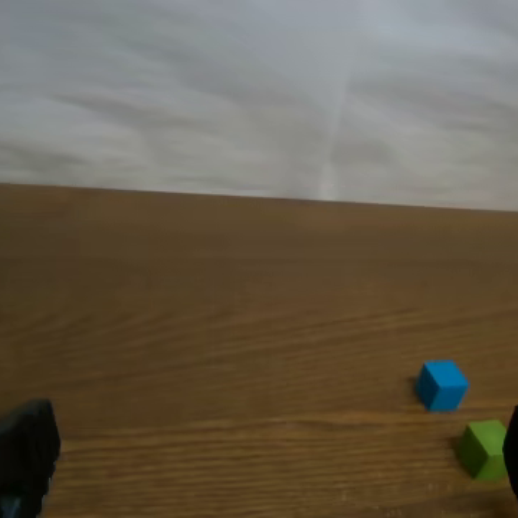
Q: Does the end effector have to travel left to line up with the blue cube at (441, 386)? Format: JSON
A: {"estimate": false}
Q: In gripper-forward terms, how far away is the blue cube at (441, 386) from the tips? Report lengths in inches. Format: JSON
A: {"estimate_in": 8.1}
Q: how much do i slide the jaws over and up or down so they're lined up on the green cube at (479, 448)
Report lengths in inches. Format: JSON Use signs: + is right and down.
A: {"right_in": 5.0, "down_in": 7.0}
